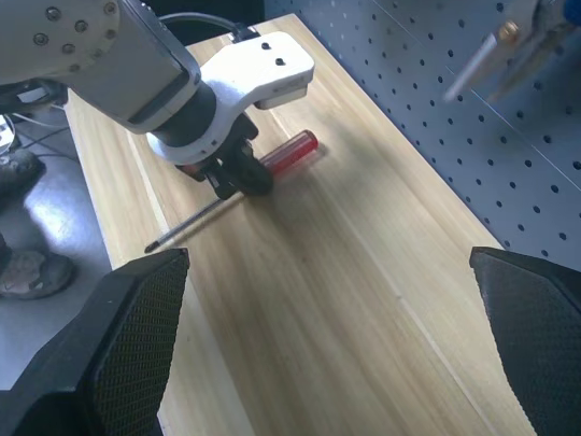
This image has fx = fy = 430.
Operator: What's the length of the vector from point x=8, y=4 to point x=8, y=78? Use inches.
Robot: Estimated: 1.2 inches.
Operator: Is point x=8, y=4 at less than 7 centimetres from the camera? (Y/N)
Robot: N
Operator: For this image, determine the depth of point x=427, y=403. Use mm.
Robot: 286 millimetres.
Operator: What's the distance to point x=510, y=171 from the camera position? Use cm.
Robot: Estimated at 31.3 centimetres.
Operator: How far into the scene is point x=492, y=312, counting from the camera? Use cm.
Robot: Close to 9.6 centimetres.
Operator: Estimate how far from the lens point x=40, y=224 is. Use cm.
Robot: That's 112.8 centimetres.
